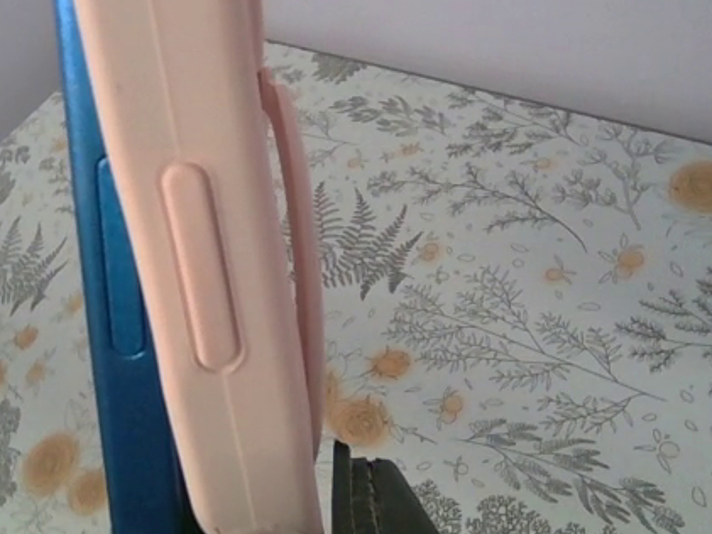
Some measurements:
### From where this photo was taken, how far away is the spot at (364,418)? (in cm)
41.2 cm.

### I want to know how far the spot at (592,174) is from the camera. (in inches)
18.3 in.

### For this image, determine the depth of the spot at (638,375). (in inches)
15.0 in.

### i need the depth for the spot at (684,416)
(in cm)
36.2 cm.

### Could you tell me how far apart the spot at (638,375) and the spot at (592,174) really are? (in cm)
14.1 cm.

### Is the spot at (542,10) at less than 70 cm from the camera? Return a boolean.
True

